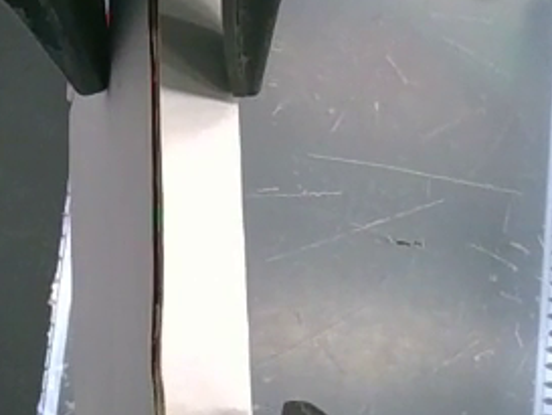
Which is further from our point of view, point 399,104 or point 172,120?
point 399,104

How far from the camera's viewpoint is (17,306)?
15.82 inches

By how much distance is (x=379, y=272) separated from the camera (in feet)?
1.77

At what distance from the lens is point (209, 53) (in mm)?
167

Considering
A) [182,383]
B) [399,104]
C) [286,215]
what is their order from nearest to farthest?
1. [182,383]
2. [286,215]
3. [399,104]

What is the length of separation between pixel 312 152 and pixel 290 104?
0.101ft

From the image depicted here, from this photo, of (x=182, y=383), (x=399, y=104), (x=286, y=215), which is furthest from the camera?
(x=399, y=104)

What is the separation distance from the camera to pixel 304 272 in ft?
1.66

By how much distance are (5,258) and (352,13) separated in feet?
0.89

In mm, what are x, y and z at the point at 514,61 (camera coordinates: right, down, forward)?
(156, -96, 637)

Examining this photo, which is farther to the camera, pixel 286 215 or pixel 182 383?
pixel 286 215

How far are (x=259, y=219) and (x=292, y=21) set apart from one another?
12.1 cm

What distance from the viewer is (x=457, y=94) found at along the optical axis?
600mm

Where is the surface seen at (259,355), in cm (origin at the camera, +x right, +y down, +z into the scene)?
(-1.0, 8.2, 48.1)

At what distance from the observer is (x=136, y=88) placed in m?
0.16

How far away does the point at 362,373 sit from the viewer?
20.57 inches

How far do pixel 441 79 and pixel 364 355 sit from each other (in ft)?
0.62

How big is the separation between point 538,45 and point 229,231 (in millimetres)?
538

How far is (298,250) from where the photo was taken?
0.51 meters

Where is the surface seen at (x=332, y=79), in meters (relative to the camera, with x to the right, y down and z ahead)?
(0.030, -0.074, 0.540)

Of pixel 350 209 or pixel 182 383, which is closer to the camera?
pixel 182 383

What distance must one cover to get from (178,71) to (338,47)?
15.51 inches

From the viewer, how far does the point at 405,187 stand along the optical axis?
22.14 inches
